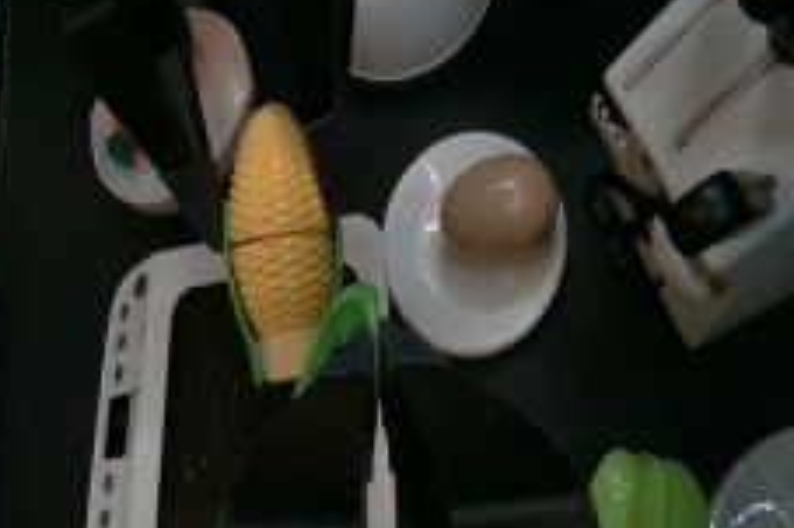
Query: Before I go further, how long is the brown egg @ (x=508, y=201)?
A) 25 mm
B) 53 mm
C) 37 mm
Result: B)
